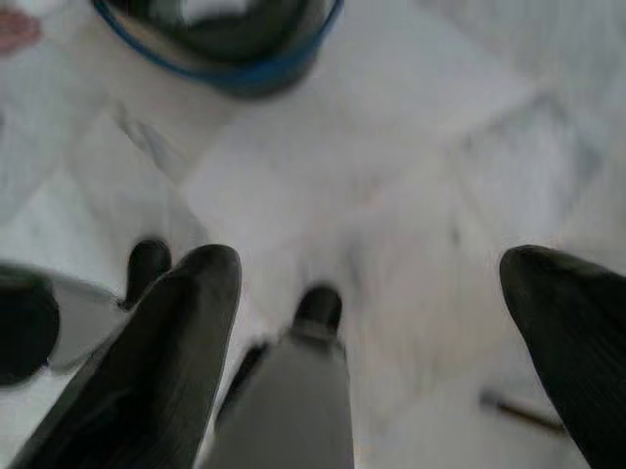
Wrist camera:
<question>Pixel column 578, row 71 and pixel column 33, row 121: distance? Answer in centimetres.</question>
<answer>It comes to 92.3 cm.</answer>
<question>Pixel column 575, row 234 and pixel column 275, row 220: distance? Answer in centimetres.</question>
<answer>It comes to 48.2 cm.</answer>
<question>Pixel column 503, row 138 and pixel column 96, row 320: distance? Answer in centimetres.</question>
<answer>It comes to 62.4 cm.</answer>
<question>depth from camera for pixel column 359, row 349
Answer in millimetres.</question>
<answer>Somewhere near 647 mm.</answer>
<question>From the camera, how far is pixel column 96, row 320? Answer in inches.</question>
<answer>The camera is 16.5 in from pixel column 96, row 320.</answer>
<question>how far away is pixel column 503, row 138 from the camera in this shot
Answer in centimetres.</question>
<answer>Estimated at 62.3 cm.</answer>
